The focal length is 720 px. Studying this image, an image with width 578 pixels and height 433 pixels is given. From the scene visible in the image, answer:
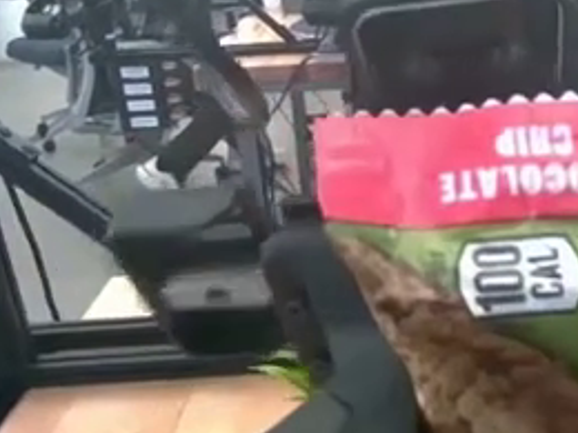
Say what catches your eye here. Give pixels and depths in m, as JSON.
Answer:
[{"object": "red-and-green chocolate chip bar", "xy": [530, 294], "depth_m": 0.061}]

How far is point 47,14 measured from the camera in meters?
1.753

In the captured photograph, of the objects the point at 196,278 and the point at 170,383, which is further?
the point at 170,383

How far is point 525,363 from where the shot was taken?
6.5cm

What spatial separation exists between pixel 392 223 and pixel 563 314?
0.018 metres

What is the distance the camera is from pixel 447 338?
0.216ft

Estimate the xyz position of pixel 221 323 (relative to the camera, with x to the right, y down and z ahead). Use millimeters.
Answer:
(-18, 30, 214)

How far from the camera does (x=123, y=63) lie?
6.249 ft

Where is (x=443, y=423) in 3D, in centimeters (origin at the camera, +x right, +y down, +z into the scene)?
(1.6, 2.1, 7.2)

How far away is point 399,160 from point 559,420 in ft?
0.100

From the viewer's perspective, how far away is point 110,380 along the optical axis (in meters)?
0.644

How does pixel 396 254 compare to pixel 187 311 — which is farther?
pixel 187 311

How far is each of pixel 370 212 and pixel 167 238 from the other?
0.141 meters

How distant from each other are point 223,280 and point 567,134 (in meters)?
0.153

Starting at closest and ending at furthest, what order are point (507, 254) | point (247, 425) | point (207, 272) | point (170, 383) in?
point (507, 254) < point (207, 272) < point (247, 425) < point (170, 383)

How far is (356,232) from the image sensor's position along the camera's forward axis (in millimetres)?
68

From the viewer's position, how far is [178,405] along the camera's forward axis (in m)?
0.604

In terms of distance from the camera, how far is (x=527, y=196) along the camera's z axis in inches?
2.42
